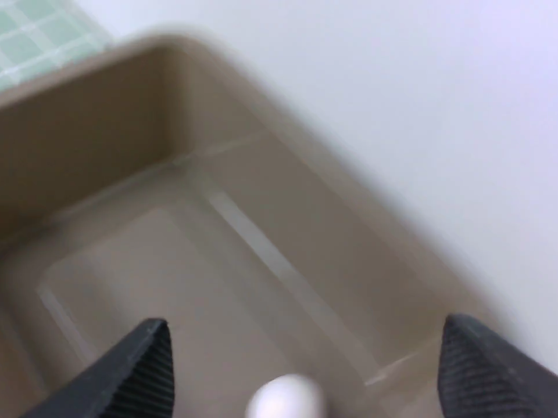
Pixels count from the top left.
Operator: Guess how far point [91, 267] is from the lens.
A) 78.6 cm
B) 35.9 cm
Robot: B)
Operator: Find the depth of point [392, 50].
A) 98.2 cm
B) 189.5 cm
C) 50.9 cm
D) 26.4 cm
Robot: D)
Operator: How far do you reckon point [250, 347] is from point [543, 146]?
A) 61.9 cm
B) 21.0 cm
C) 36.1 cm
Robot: B)
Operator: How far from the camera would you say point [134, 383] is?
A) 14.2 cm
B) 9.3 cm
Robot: B)
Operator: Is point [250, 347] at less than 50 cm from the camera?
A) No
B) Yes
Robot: B)
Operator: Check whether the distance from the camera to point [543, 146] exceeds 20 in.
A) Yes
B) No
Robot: B)
